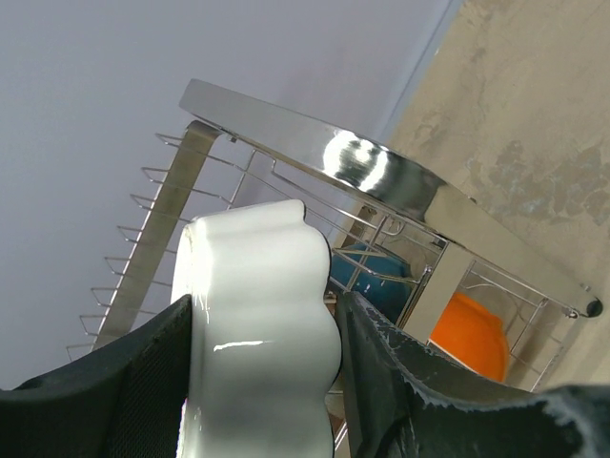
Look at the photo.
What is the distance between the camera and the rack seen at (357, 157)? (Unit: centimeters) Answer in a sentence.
The rack seen at (357, 157) sits 16.1cm from the camera.
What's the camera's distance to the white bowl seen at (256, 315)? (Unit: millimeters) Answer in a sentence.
The camera is separated from the white bowl seen at (256, 315) by 134mm.
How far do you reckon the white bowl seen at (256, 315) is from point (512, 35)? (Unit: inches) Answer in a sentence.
A straight line from the white bowl seen at (256, 315) to point (512, 35) would be 23.4in long.
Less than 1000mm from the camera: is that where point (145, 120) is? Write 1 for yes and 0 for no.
1
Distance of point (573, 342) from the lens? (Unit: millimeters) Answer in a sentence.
Looking through the camera, point (573, 342) is about 440mm away.
